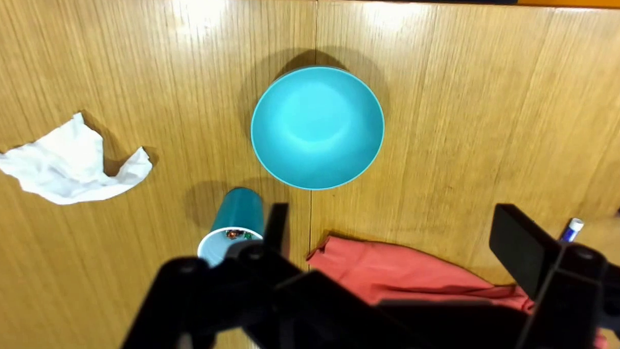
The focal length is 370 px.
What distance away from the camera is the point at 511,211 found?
144 mm

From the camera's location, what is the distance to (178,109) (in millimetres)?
537

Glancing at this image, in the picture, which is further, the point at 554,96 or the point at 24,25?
the point at 554,96

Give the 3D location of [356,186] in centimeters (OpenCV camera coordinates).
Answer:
(7.9, 2.1, 62.9)

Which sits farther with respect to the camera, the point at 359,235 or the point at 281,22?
the point at 359,235

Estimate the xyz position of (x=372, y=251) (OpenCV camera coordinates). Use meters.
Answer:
(0.116, 0.142, 0.691)

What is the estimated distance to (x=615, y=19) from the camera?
0.51 meters

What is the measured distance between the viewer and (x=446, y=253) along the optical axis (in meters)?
0.73

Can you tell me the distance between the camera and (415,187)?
0.64 m

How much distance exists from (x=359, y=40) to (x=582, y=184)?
49.3cm

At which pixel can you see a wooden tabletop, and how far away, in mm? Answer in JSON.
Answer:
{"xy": [449, 118], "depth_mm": 575}

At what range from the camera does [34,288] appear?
706 millimetres

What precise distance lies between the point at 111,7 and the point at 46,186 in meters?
0.28

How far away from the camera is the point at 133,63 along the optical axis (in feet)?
1.65

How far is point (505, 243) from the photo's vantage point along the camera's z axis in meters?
0.15

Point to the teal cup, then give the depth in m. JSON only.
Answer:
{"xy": [237, 212], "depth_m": 0.552}

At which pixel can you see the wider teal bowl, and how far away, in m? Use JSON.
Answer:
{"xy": [316, 128], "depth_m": 0.557}

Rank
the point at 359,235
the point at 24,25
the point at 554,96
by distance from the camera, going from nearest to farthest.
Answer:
the point at 24,25 < the point at 554,96 < the point at 359,235

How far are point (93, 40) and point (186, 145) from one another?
0.18 metres

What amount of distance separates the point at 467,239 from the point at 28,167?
0.73 metres
